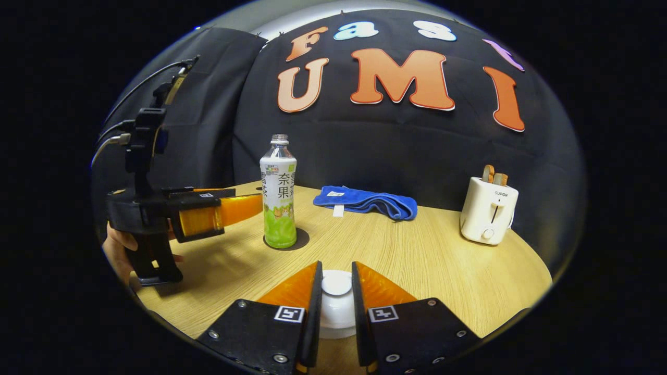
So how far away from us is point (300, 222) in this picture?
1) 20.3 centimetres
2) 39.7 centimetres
2)
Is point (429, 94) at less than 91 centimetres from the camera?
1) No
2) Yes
2)
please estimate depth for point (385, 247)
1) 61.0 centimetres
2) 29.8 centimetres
2)
